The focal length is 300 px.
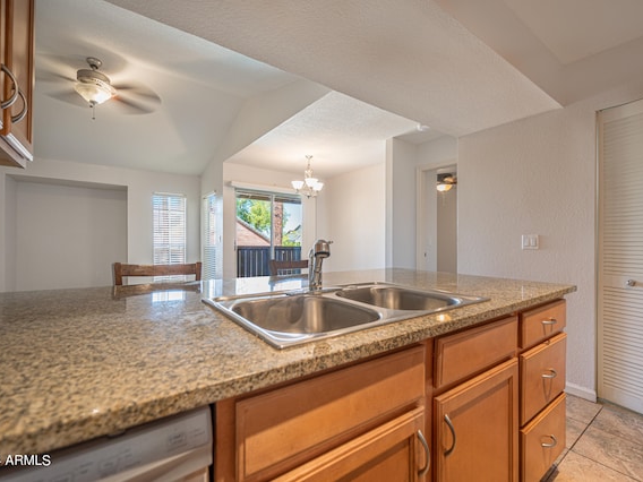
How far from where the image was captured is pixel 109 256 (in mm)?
5296

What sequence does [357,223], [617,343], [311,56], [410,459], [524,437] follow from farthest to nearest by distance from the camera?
[357,223] → [617,343] → [311,56] → [524,437] → [410,459]

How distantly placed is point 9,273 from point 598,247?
6.66m

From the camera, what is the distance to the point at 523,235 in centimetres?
222

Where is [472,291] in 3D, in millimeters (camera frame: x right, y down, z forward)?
(646, 215, 1243)

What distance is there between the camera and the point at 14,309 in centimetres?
93

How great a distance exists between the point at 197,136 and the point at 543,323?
4.58 meters

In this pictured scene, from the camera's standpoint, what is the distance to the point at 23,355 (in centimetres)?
56

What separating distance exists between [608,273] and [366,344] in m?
2.16

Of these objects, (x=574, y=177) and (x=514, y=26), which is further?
(x=574, y=177)

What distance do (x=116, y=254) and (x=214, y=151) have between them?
8.39 feet

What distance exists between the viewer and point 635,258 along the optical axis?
176 cm

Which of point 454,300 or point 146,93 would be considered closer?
point 454,300

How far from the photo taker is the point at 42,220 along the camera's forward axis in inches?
189

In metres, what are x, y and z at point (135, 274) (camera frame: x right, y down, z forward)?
(-0.95, 0.17, 1.56)

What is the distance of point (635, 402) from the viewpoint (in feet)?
5.78

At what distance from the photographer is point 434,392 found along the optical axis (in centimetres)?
82

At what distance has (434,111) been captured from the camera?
211 cm

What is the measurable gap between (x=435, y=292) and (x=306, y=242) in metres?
4.18

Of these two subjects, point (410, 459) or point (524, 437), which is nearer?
point (410, 459)

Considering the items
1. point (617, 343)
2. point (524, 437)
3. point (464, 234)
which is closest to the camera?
point (524, 437)

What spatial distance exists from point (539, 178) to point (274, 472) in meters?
2.48

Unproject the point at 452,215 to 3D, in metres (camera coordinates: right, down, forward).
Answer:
(2.45, -0.47, 5.45)
